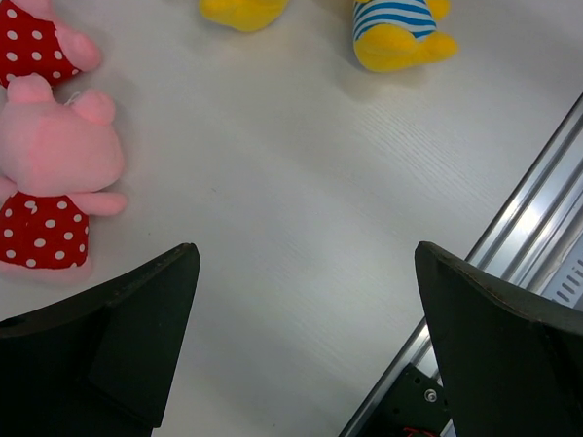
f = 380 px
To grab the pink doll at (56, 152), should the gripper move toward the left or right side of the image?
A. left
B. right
A. left

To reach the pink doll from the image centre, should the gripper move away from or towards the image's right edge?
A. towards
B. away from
B. away from

